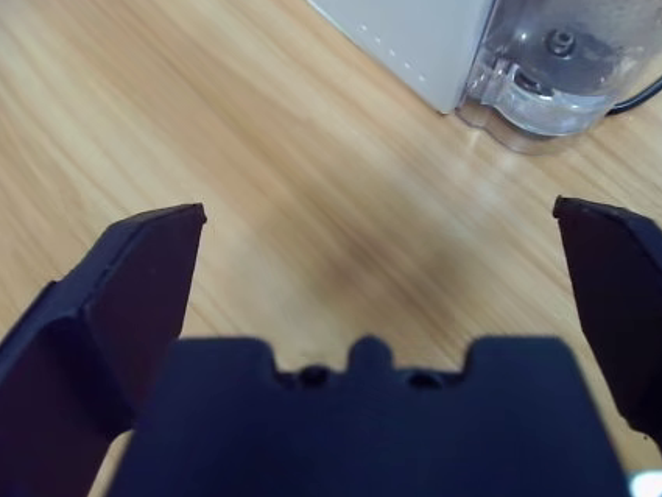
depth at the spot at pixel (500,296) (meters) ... 0.246
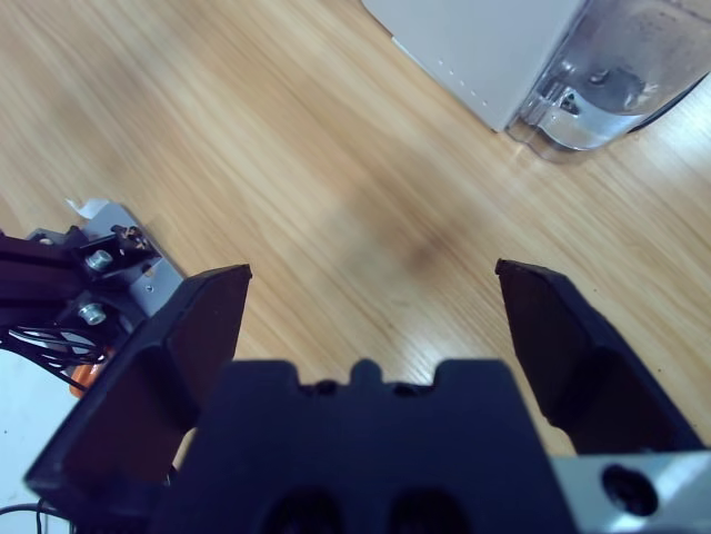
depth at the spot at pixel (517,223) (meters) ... 0.263
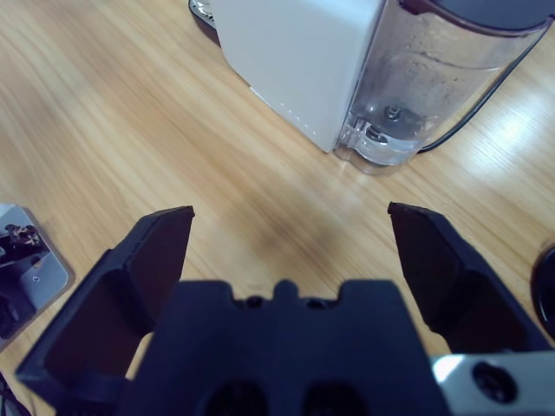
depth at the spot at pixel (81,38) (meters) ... 0.324
